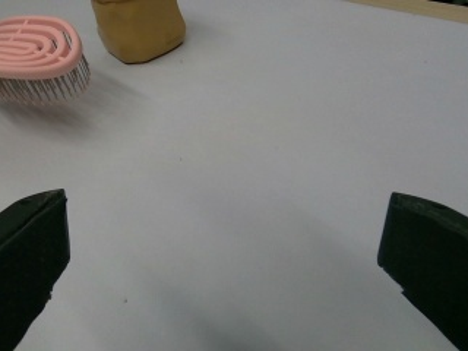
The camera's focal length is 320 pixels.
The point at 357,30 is 0 millimeters above the tabletop.
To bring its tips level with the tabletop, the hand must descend 65 millimeters.
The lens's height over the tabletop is 155 millimeters.
